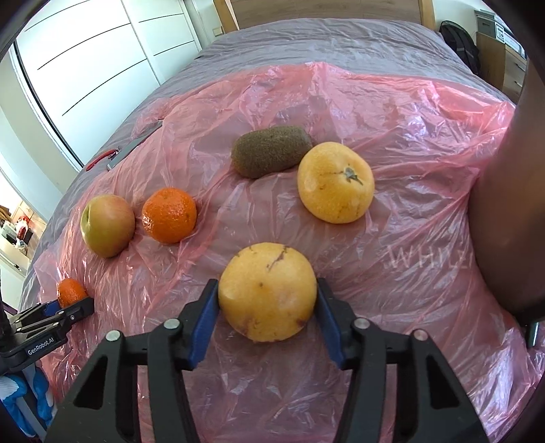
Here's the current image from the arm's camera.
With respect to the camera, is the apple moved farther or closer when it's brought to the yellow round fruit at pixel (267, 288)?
closer
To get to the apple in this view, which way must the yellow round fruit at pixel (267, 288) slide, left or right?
left
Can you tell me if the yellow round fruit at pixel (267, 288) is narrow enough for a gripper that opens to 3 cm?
no
